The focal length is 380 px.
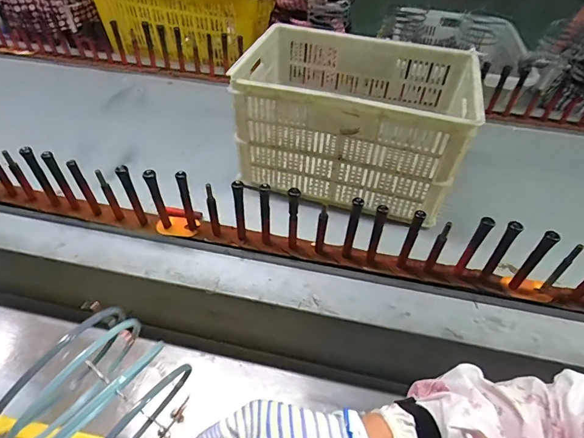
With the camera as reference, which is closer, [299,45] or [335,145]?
[335,145]

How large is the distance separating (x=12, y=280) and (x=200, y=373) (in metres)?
0.444

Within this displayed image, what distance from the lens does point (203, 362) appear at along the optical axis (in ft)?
2.564

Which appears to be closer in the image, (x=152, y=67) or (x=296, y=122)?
(x=296, y=122)

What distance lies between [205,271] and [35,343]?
40.9cm

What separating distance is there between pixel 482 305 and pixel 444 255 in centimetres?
21.4

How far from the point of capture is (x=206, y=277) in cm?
70.2

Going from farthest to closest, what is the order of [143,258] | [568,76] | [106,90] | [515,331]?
1. [568,76]
2. [106,90]
3. [143,258]
4. [515,331]

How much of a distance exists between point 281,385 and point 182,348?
0.707ft

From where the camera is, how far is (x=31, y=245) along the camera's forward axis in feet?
2.449

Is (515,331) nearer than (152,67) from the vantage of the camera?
Yes

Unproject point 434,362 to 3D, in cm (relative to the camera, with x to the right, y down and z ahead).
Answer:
(25.2, 25.4, 67.8)

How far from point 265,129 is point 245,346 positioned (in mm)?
443

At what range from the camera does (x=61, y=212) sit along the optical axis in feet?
2.582

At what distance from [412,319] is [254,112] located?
1.582 feet

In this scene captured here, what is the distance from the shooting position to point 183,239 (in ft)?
2.444

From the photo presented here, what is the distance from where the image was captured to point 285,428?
28.5 cm

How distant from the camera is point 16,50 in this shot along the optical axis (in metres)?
1.312

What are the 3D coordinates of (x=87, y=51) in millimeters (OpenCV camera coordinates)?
(-685, -559, 1266)

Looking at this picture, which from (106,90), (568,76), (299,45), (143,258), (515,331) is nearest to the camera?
(515,331)

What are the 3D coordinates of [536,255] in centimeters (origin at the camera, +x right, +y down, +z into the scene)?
(40.4, 6.0, 63.3)

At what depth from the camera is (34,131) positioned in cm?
109.2

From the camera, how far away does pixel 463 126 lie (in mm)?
639
